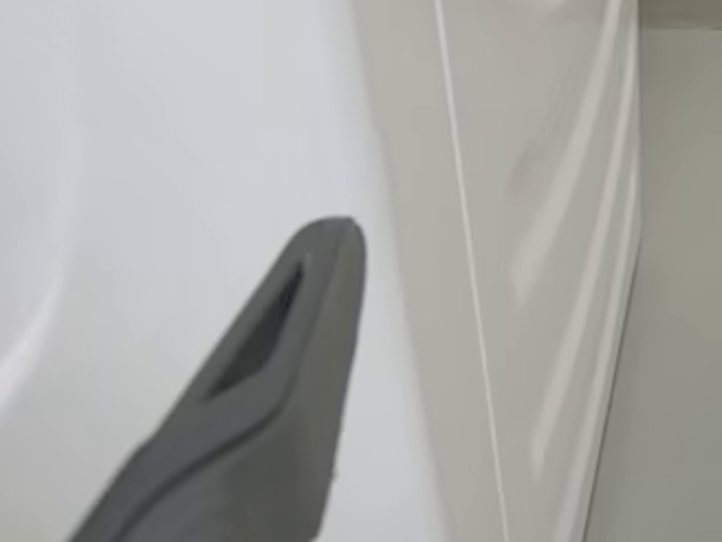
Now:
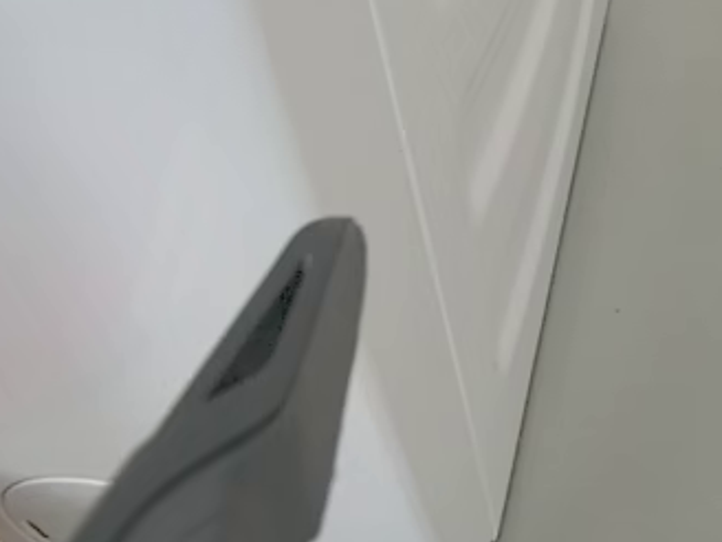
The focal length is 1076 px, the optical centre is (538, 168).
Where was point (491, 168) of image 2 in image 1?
[549, 420]
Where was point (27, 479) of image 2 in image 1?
out of view
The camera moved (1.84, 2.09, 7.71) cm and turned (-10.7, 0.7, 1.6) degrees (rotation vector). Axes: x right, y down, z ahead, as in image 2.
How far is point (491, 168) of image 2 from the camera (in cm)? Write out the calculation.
In image 1: (549, 420)
Lens distortion: small
Without the rotation = (549, 420) rotated by (10.7, -0.7, -1.6) degrees = (540, 214)
Disparity in x = 540 - 491 = 49 px
Pixels from centre = 540 - 538 = 2 px
Depth = (focal length × move right - pixels from centre × move ahead) / disparity = (1076 × 1.84 - 2 × 7.71) / 49 = (1979.84 - 15.42) / 49 = 1964.42 / 49 = 40.1 cm
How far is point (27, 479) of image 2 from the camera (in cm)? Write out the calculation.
In image 1: out of view, so can't triangulate
Depth by eye ≈ 37.4 cm
